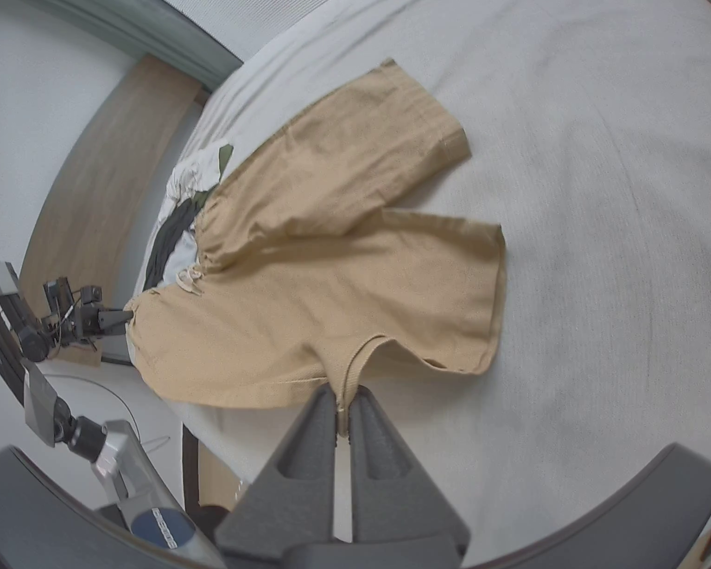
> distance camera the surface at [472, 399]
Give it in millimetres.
around 146 millimetres
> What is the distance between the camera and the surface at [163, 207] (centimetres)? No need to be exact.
around 57 centimetres
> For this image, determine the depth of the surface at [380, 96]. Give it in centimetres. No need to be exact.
around 25 centimetres
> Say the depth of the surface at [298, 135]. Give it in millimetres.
around 329 millimetres
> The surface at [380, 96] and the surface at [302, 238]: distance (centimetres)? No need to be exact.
around 20 centimetres
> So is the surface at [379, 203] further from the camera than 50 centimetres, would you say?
no
